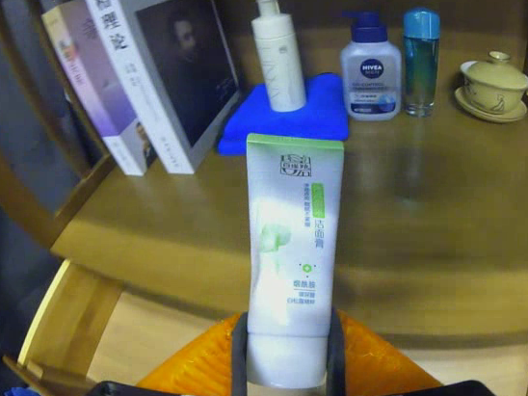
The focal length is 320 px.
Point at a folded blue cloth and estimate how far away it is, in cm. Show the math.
Pixel: (290, 116)
Edge pixels: (227, 122), (344, 105)
Size in pixels = √((344 − 227)² + (122 − 105)²) = 118 px
Real size ≈ 12.7 cm
Depth = focal length × real size ÷ size in pixels = 320 × 12.7 ÷ 118 = 34.4 cm
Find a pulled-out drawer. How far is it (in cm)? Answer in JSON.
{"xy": [121, 333], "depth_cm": 30.6}
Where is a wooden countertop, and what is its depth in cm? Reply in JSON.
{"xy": [459, 237], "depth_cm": 21.0}
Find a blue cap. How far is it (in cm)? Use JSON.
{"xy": [367, 32], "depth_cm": 25.3}
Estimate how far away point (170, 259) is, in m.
0.236
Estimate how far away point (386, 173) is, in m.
0.270
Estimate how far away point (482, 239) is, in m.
0.205
